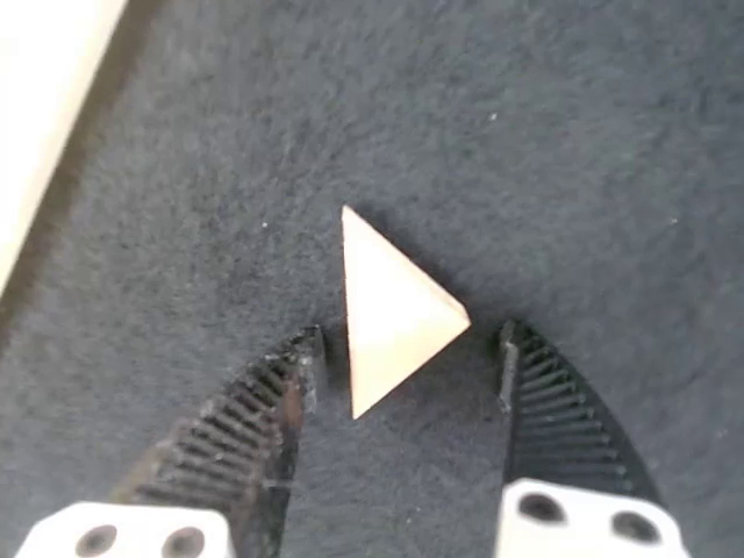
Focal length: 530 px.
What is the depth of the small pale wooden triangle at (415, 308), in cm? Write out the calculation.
Physical size ≈ 2.4 cm
Edges: (348, 312), (463, 306)
Size in pixels = √((463 - 348)² + (312 - 306)²) = 115 px
Depth = focal length × physical size / size in pixels = 530 × 2.4 / 115 = 11.1 cm
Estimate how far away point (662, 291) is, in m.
0.11
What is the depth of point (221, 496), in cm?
8.0
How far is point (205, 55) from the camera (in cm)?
9.1
